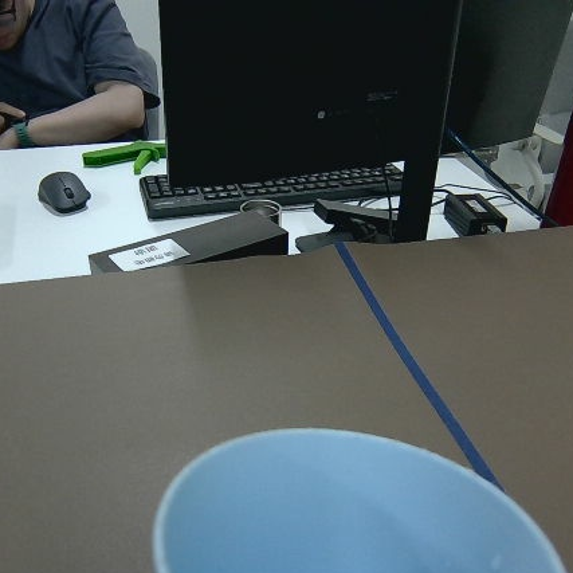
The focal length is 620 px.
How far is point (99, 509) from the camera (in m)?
0.38
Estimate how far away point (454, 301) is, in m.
0.57
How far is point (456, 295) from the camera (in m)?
0.57
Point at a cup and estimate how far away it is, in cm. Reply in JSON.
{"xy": [338, 499], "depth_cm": 17.2}
